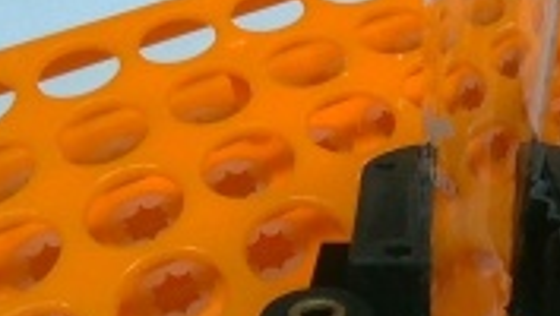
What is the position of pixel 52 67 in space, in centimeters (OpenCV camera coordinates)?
(-5.0, -2.0, 16.8)

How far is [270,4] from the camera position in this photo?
0.179 m

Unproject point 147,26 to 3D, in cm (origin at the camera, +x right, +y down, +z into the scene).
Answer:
(-3.0, -3.1, 17.2)

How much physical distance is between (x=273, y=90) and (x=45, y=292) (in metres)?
0.060

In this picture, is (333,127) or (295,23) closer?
(333,127)

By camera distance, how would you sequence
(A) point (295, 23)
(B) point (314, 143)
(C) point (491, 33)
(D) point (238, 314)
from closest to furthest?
(C) point (491, 33) → (D) point (238, 314) → (B) point (314, 143) → (A) point (295, 23)

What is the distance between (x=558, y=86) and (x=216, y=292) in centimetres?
8.2

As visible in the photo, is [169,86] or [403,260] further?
[169,86]

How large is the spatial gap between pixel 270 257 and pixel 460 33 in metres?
0.070

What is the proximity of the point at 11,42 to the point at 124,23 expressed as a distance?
10.0 cm

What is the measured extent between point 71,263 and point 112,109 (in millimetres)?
39

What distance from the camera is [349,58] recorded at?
156 millimetres

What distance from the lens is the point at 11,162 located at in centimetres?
15.0

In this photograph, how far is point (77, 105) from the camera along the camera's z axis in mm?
156

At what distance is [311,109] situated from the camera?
0.146 m

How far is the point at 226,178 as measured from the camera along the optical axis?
0.142 meters

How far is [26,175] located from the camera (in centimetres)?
14.9

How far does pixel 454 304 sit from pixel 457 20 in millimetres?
41

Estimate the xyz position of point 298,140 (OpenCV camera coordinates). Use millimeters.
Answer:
(4, -3, 141)

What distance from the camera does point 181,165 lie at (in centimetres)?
14.0

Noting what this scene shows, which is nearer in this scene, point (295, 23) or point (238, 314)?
point (238, 314)

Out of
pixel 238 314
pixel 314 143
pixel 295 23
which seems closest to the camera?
pixel 238 314

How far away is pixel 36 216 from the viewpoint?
0.136m
